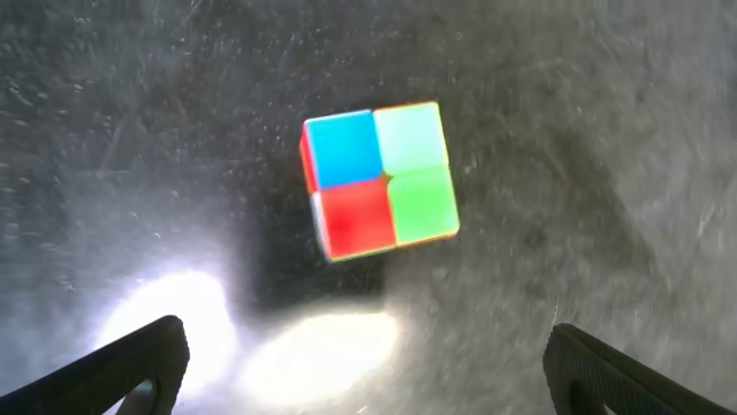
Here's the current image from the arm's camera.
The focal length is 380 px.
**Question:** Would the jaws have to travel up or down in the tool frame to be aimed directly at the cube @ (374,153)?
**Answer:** Go up.

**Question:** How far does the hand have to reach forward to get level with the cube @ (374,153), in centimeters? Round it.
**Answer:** That'd be 6cm.

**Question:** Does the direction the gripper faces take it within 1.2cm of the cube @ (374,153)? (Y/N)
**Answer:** N

